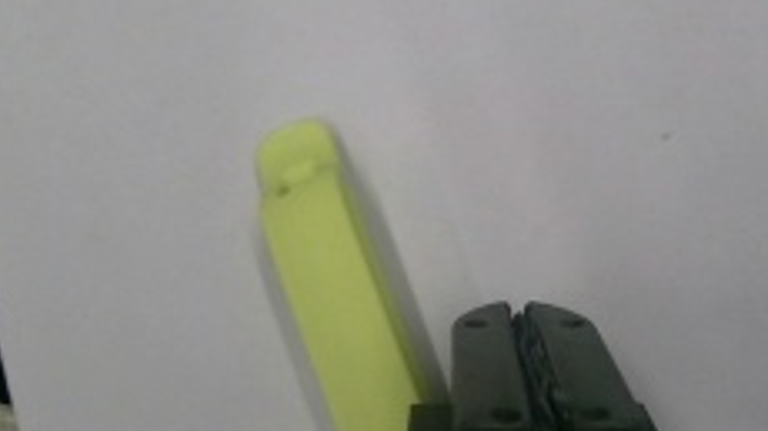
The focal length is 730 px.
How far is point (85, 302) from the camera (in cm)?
12.1
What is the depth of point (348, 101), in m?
0.120
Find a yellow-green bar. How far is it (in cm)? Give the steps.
Pixel: (318, 242)
Opposite edges: (294, 319), (384, 285)
Span in pixels = sqrt((384 - 294)^2 + (319 - 285)^2) = 96 px
Real span: about 1.5 cm
Depth = focal length * real span / span in pixels = 730 * 1.5 / 96 = 11.4 cm
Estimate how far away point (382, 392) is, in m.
0.109
